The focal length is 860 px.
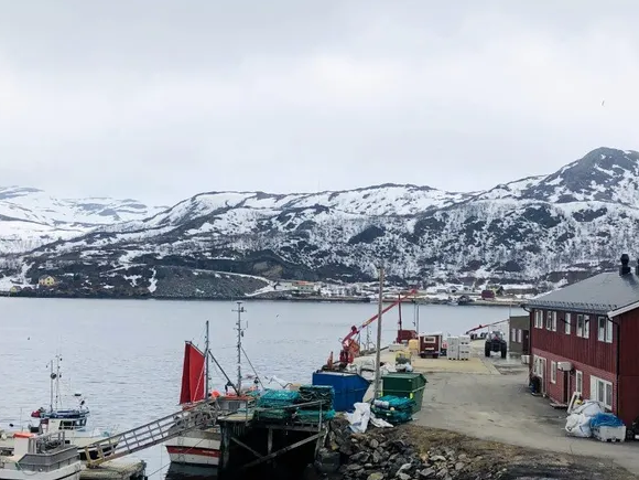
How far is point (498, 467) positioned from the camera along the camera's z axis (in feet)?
87.7

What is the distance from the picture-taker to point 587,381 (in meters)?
36.3

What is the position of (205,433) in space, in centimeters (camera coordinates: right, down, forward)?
(-530, 901, 4073)

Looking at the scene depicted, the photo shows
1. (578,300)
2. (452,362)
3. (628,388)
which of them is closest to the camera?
(628,388)

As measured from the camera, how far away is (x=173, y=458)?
4124 cm

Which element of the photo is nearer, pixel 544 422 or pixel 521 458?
pixel 521 458

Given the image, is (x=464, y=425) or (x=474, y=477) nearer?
(x=474, y=477)

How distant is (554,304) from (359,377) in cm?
1045

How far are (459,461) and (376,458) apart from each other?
4.58 meters

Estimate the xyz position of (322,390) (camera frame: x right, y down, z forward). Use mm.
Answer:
(144, 6820, 39371)

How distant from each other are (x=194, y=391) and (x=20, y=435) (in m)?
11.3

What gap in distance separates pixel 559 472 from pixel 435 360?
38540mm

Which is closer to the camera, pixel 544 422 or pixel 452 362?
pixel 544 422

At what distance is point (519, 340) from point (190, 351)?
34.2 m

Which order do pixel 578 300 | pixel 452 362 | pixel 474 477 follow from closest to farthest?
pixel 474 477, pixel 578 300, pixel 452 362

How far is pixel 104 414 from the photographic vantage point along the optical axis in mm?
59198

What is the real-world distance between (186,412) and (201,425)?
41.8 inches

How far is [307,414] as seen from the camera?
36345 millimetres

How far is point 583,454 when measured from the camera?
27953 millimetres

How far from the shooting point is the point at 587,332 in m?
36.5

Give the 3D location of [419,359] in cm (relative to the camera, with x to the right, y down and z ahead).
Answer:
(748, 891, 6434)

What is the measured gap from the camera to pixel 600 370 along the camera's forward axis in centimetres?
3416

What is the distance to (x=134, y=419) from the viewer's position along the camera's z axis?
186 ft
